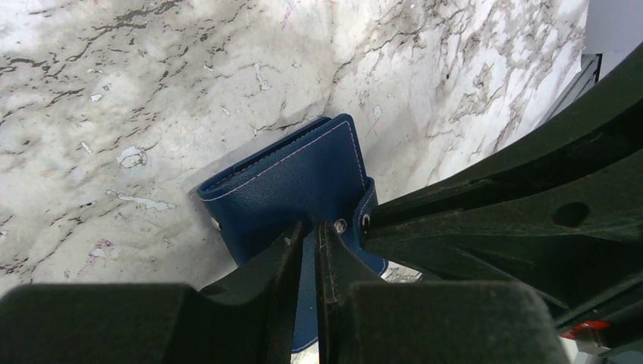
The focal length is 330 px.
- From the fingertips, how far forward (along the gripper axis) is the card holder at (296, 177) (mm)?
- about 12 mm
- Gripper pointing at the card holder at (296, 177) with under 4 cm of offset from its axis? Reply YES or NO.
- YES
